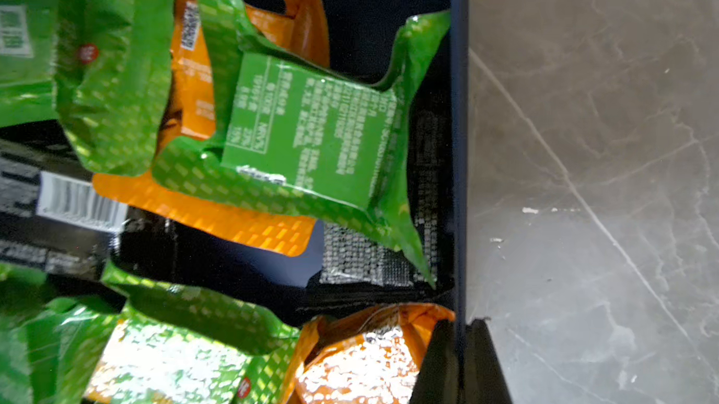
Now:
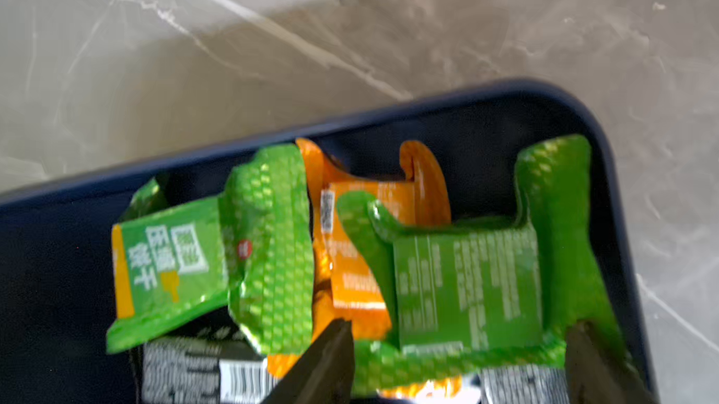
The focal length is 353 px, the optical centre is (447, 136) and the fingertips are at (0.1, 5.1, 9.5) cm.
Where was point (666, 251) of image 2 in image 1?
[595, 150]
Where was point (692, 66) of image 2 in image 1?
out of view
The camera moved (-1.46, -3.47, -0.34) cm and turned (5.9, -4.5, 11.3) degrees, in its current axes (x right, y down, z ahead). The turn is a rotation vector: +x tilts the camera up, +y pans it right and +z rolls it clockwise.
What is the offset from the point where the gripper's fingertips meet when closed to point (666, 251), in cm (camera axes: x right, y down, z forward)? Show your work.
Match in image 1: (595, 150)
Lens distortion: small
Without the rotation = (595, 150) rotated by (-5.9, 4.5, -11.3) degrees = (633, 154)
Disparity in y = 154 - 251 = -97 px
Pixels from centre = 154 - 136 = 18 px
Depth = (focal length · move down - pixels from centre · move ahead) / disparity = (353 · (-3.47) - 18 · (-0.34)) / (-97) = (-1224.91 - (-6.12)) / (-97) = -1218.79 / (-97) = 12.6 cm
Right of the camera ≈ 7.9 cm
Down from the camera ≈ 3.8 cm
Offset = (right, down, depth) - fingertips = (7.9, 3.8, 12.6) - (0.1, 5.1, 9.5) = (7.8, -1.3, 3.1) cm
Is that point where the fingertips would close? no
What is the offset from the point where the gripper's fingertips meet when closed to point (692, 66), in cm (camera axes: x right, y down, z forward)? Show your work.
Match in image 1: out of view, so can't triangulate
Estimated depth ≈ 13.3 cm
Right of the camera = (x - centre x) · depth / focal length = (692 - 447) · 13.3 / 353 = 9.2 cm
Down from the camera = (y - centre y) · depth / focal length = (66 - 136) · 13.3 / 353 = -2.6 cm
Offset = (right, down, depth) - fingertips = (9.2, -2.6, 13.3) - (0.1, 5.1, 9.5) = (9.1, -7.7, 3.8) cm
Is that point where the fingertips would close? no
